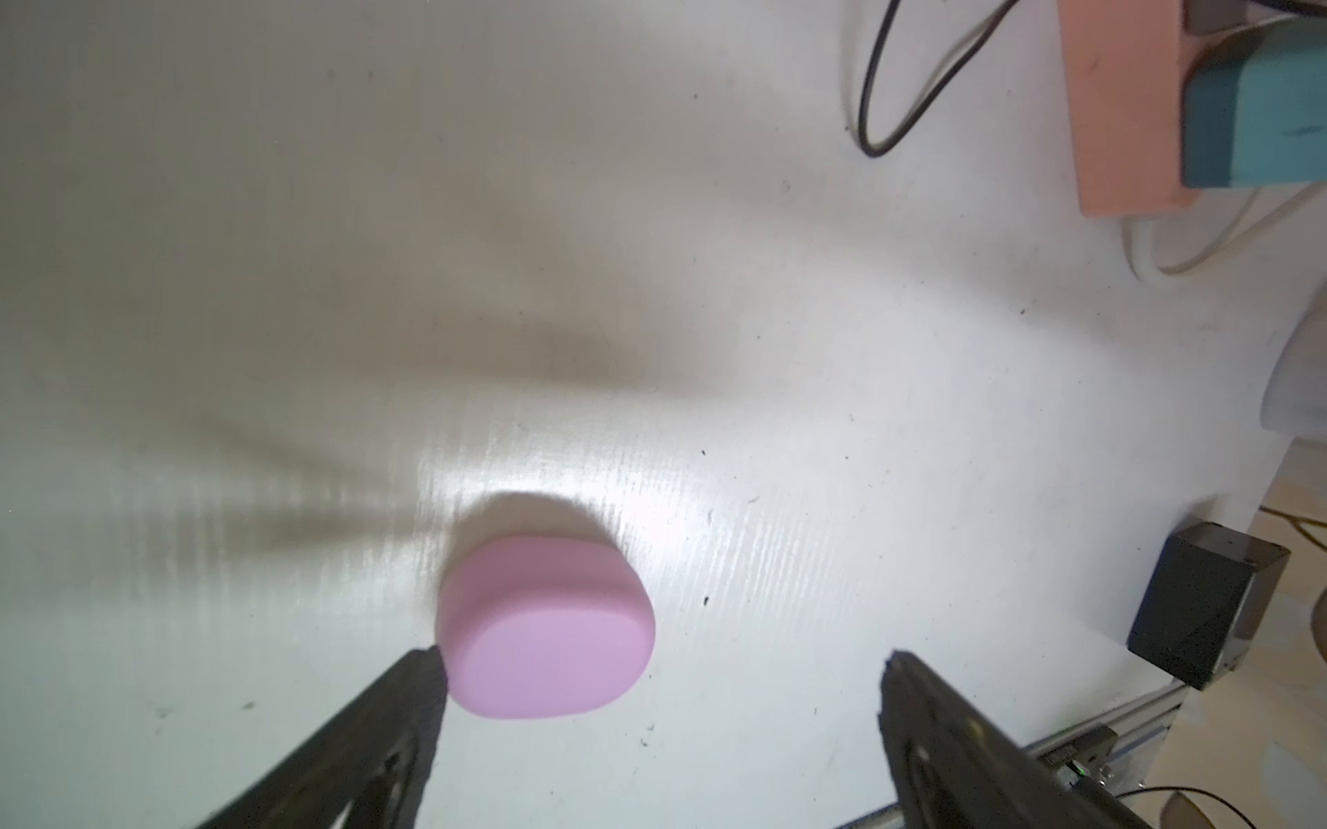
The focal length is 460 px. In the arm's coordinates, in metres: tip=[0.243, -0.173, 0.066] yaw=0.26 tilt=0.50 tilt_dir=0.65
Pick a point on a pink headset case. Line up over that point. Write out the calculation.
Pink headset case: pixel (545, 639)
Going straight down, the gripper lands at: (609, 589)
Error right in the image ≈ -0.018 m
Error up in the image ≈ -0.007 m
Image right, in the arm's axes = (cos(yaw), sin(yaw)) = (cos(0.26), sin(0.26)) = (0.966, 0.257)
Image up, in the arm's axes = (-sin(yaw), cos(yaw)) = (-0.257, 0.966)
Move = error right × image right + error up × image up = -0.018 × (0.966, 0.257) + (-0.007) × (-0.257, 0.966) = (-0.016, -0.011) m
Goal = tip + move = (0.243, -0.173) + (-0.016, -0.011) = (0.227, -0.184) m
Distance to move = √((-0.016)² + (-0.011)²) = 0.019 m
Lined up to begin with (within 0.02 m)? 0.019 < 0.02, so yes
